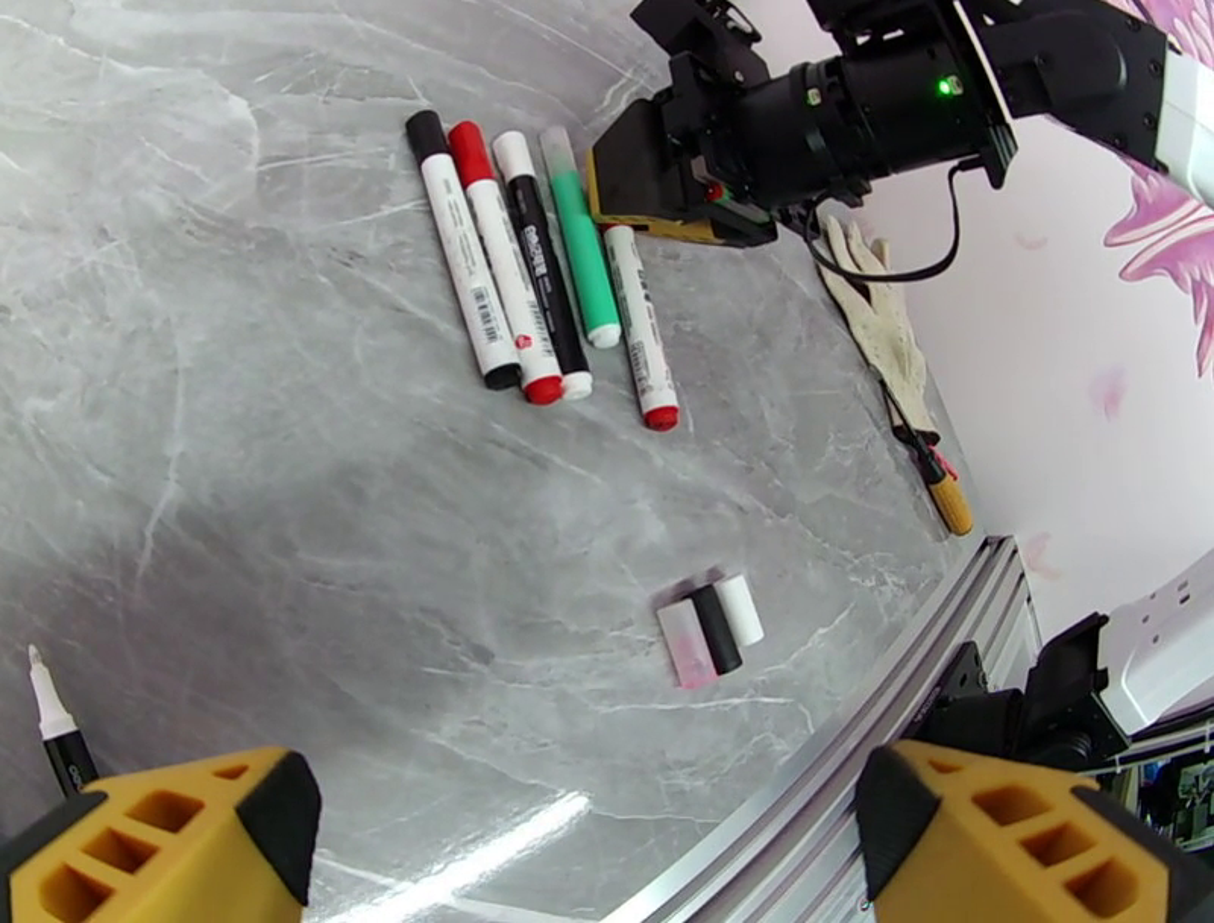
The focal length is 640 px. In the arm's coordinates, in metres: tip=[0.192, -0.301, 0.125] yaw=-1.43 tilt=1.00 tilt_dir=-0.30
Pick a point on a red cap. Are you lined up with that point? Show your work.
Red cap: at (469, 152)
Going straight down, the gripper lands at: (385, 748)
Offset right in the picture ≈ -0.001 m
Offset up in the picture ≈ 0.249 m
Picture right, in the arm's axes = (cos(yaw), sin(yaw)) = (cos(-1.43), sin(-1.43)) = (0.140, -0.990)
Picture up, in the arm's axes = (-sin(yaw), cos(yaw)) = (0.990, 0.140)
Move = offset right × picture right + offset up × picture up = -0.001 × (0.140, -0.990) + 0.249 × (0.990, 0.140) = (0.246, 0.036) m
Goal = tip + move = (0.192, -0.301) + (0.246, 0.036) = (0.438, -0.265) m
Distance to move = √(0.246² + 0.036²) = 0.249 m
Lined up (within 0.02 m)? 0.249 ≥ 0.02, so no
